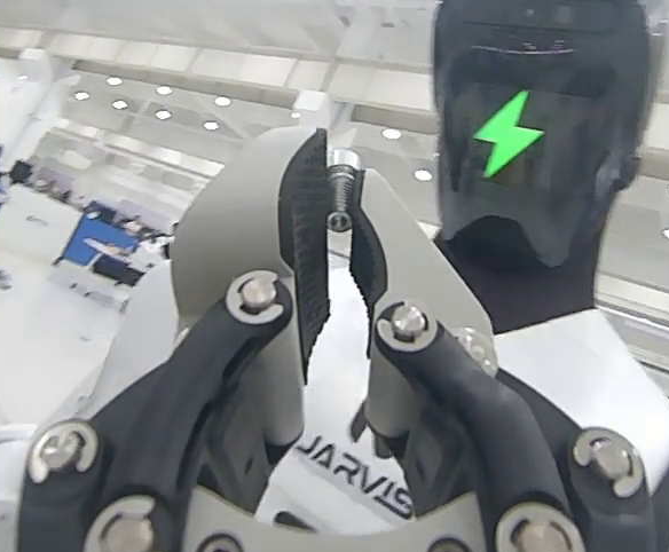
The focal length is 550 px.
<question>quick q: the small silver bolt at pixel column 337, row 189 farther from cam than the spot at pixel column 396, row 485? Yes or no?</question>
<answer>no</answer>
